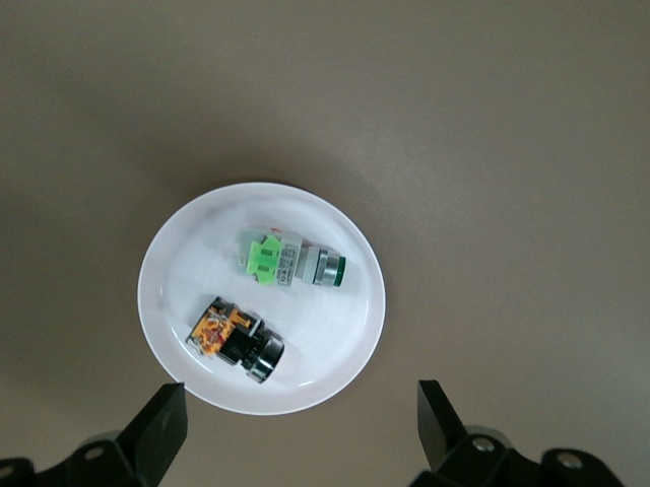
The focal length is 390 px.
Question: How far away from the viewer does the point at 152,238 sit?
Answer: 11.8in.

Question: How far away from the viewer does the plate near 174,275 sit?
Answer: 11.8in.

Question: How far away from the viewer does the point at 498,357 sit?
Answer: 13.0in.

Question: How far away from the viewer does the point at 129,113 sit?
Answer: 11.0in.

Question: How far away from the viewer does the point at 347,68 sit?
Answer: 10.9in.

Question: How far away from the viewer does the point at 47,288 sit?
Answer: 12.0in.

